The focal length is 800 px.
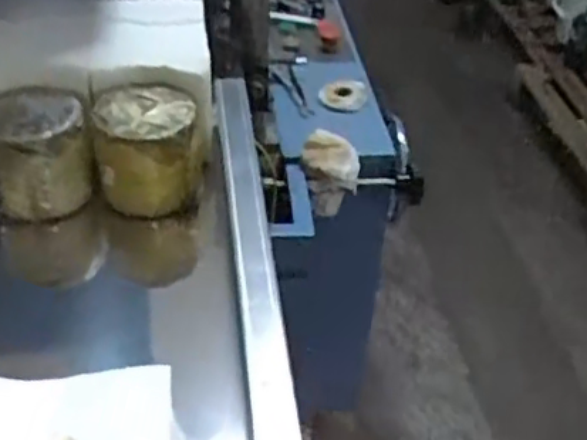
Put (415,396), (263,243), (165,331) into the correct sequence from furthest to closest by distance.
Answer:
(415,396)
(165,331)
(263,243)

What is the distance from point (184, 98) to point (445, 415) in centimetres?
148.3

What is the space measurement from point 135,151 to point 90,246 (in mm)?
123

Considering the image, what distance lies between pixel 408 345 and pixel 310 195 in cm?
92.8

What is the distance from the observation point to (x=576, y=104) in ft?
8.59

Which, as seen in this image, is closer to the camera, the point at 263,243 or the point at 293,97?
the point at 263,243

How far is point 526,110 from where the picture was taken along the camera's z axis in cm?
248.1

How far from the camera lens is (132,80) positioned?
0.76 meters

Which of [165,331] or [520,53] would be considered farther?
[520,53]

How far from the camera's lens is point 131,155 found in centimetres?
74.7

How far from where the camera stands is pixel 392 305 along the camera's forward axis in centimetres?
193.8

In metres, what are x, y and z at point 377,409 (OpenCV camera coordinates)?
(0.177, 0.401, 1.681)

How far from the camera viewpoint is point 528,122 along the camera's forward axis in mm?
2442

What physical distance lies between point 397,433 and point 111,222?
1.04 m

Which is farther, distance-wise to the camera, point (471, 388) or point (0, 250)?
point (471, 388)

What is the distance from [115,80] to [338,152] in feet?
1.36

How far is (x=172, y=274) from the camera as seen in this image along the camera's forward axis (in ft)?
2.79

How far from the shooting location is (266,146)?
108.5cm

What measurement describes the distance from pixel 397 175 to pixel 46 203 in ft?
1.82

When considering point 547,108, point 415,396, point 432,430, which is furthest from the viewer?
point 547,108

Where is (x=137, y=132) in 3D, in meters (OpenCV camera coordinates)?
(-0.141, -0.079, 0.724)

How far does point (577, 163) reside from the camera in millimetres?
2340

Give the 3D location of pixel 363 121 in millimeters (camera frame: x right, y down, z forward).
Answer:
(108, -153, 1233)
